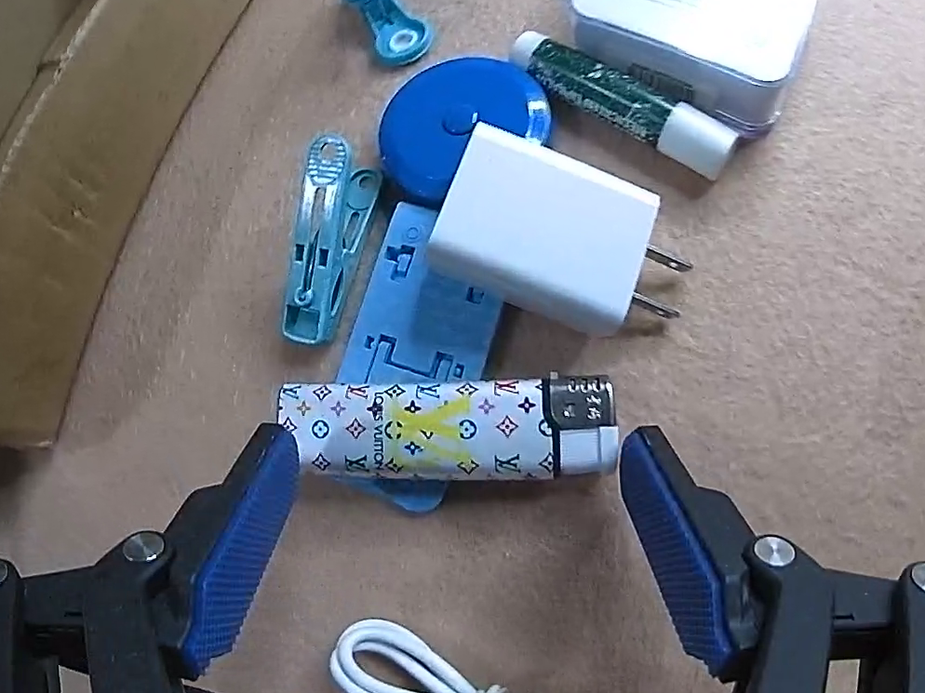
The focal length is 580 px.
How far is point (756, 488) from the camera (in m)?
0.120
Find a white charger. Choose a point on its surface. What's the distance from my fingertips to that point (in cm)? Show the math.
Where the fingertips would meet: pixel (461, 440), depth ≈ 12.9 cm
White charger: pixel (539, 228), depth ≈ 12.2 cm
Ahead = object depth - fingertip depth = 12.2 - 12.9 = -0.7 cm
Right of the fingertips ≈ 1.7 cm
Down from the fingertips ≈ -4.8 cm
Distance = sqrt(ahead^2 + right^2 + down^2) = sqrt((-0.7)^2 + 1.7^2 + (-4.8)^2) = 5.1 cm
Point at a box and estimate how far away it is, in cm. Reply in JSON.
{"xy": [699, 5], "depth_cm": 13.9}
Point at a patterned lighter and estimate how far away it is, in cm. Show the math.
Position in the image: (555, 425)
Edges: (446, 383), (449, 478)
Size in the image = sqrt((449 - 446)^2 + (478 - 383)^2) = 95 px
True size ≈ 2.2 cm
Depth = focal length * true size / size in the image = 580 * 2.2 / 95 = 13.4 cm
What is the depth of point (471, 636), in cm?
12.3
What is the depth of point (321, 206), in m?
0.146
